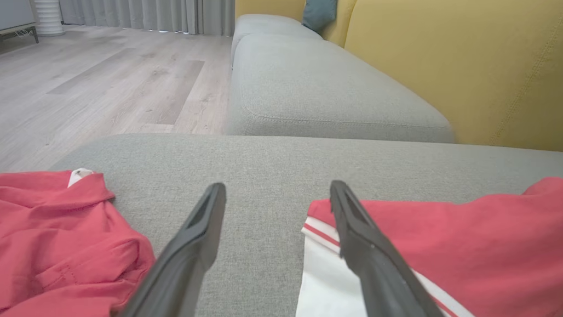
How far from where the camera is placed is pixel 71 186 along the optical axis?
234 millimetres

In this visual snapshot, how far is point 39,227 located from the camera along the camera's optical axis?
0.614 ft

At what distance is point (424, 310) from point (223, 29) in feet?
12.677

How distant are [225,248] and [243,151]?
0.573 feet

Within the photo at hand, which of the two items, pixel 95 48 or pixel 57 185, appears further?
pixel 95 48

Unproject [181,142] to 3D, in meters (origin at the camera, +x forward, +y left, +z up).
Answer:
(0.391, 0.147, 0.024)

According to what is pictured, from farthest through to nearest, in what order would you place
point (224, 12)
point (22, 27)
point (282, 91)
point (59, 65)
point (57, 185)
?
point (224, 12) > point (22, 27) > point (59, 65) > point (282, 91) > point (57, 185)

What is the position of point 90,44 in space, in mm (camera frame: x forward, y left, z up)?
(2384, 1738, 1043)

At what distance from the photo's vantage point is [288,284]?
0.203m

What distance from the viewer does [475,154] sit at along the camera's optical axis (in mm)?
439

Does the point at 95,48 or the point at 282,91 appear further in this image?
the point at 95,48

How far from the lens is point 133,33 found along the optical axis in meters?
3.019

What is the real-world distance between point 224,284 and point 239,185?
0.123 m

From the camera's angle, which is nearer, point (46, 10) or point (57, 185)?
point (57, 185)

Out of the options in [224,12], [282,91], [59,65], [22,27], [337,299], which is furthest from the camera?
[224,12]

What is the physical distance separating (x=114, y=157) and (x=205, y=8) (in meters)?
3.554

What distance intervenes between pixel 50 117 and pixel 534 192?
5.246ft

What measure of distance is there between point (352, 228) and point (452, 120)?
2.643 feet

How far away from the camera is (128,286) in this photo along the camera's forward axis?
0.166 metres

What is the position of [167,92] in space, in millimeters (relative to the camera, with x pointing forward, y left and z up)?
(1562, 668, 383)

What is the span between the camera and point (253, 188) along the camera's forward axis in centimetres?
29.8

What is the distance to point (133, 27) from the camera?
3275 mm

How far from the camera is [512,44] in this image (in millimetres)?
590
